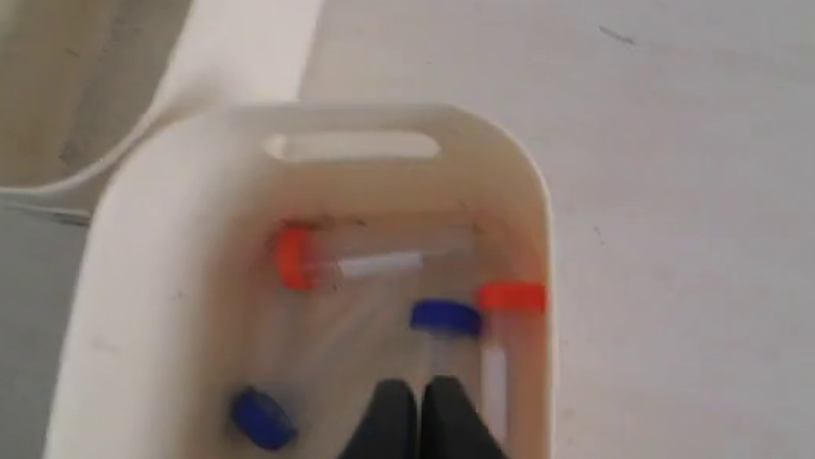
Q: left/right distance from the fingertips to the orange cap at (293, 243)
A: The off-center distance of the orange cap at (293, 243) from the gripper centerline is 7 cm left.
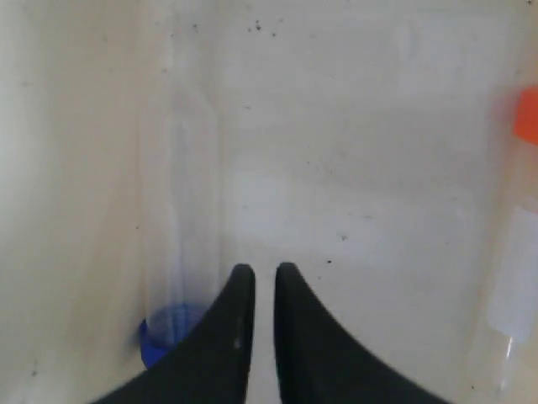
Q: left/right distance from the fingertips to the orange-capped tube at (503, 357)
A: The off-center distance of the orange-capped tube at (503, 357) from the gripper centerline is 9 cm right.
